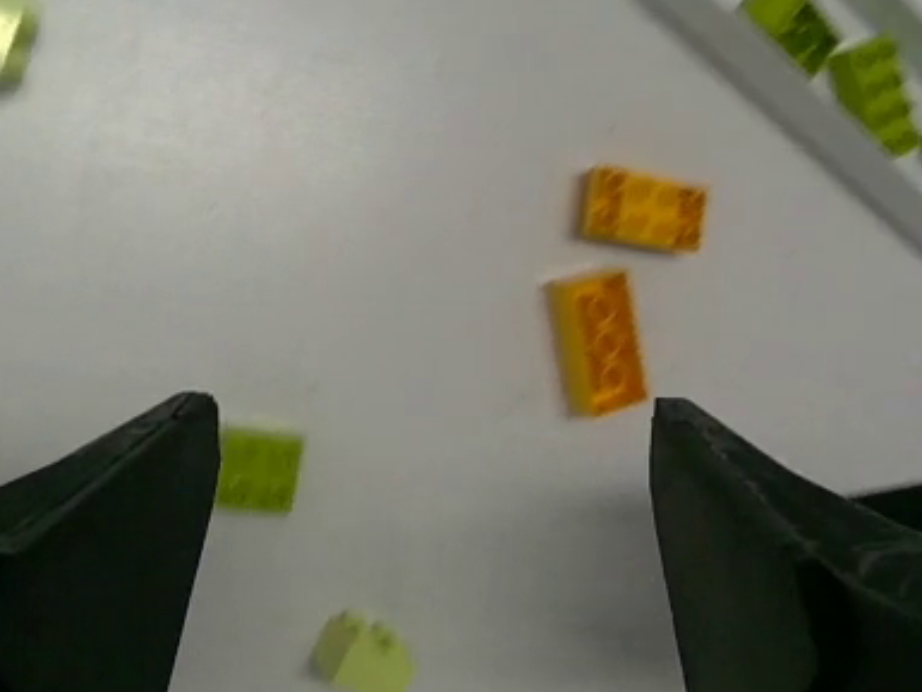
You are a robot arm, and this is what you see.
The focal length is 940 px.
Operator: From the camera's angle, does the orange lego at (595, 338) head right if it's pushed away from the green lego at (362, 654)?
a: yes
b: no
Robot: a
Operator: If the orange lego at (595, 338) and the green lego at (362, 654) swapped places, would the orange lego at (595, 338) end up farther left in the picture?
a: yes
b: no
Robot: a
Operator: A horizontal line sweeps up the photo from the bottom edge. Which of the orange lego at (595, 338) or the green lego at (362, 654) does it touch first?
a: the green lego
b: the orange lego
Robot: a
